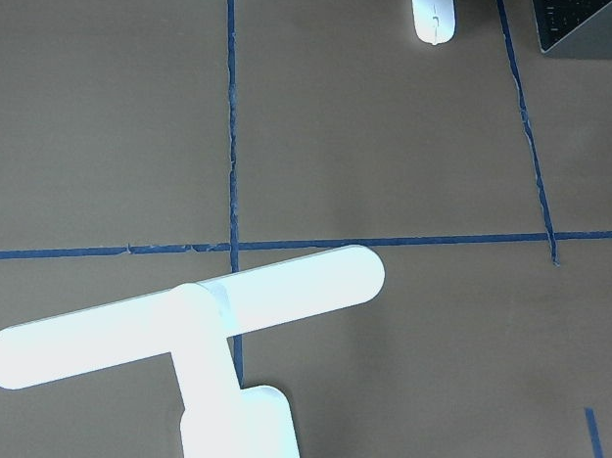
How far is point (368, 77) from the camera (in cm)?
94.4
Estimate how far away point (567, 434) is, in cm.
75.6
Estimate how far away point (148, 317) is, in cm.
46.0
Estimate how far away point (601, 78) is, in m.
0.962
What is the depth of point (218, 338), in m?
0.448
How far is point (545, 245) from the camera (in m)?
0.853
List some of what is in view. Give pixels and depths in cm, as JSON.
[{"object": "white desk lamp", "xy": [240, 448], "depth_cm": 42.0}]
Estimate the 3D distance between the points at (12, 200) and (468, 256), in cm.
57.5
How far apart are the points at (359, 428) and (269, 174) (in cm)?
32.4
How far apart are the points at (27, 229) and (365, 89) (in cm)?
47.8
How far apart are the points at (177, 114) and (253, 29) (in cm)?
17.0
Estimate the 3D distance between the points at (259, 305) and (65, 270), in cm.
42.6
